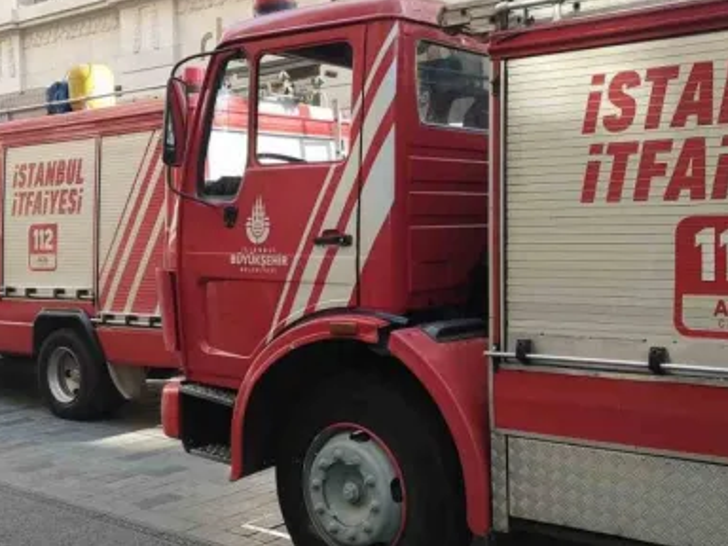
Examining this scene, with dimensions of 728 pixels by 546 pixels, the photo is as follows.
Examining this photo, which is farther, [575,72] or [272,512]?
[272,512]

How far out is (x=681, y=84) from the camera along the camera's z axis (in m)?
3.47

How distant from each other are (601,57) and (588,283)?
821 mm

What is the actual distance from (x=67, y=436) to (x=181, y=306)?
3551 mm

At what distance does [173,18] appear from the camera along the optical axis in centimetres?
1626

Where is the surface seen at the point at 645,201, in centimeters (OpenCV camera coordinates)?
(99, -25, 355)

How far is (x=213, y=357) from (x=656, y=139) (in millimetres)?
2601

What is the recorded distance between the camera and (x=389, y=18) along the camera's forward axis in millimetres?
4435

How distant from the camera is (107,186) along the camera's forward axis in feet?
27.8

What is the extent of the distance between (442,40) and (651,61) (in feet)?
4.46

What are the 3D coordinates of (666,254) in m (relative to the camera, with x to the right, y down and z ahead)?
(1.05, -0.06, 3.50)

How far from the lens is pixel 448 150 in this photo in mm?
4643

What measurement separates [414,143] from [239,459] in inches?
67.5

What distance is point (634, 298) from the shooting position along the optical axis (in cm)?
357

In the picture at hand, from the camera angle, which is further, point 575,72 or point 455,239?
point 455,239

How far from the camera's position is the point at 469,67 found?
4.93 m

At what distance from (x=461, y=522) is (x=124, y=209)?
506 cm

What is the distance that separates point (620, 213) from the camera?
3602mm

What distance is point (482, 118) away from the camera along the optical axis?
4.93 m

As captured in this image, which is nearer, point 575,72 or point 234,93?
point 575,72

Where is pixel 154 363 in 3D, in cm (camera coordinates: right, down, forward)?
(-173, 74, 825)

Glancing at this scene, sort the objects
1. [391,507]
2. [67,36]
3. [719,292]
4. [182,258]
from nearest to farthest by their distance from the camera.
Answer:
[719,292] < [391,507] < [182,258] < [67,36]

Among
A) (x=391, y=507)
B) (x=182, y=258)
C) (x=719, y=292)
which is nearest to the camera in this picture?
(x=719, y=292)
